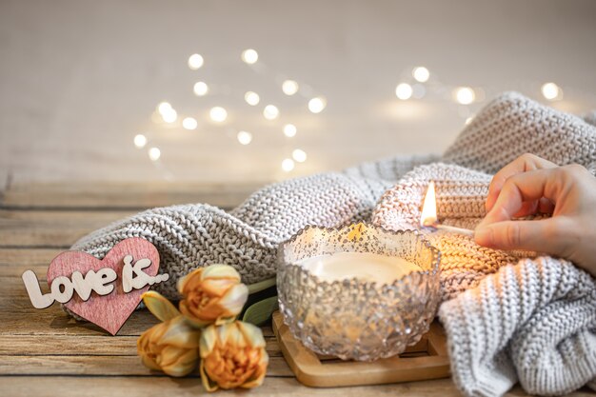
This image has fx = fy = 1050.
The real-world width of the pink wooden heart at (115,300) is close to 7.6 cm.
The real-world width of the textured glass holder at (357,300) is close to 10.3 cm.
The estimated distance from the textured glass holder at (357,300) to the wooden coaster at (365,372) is 5.1 cm.
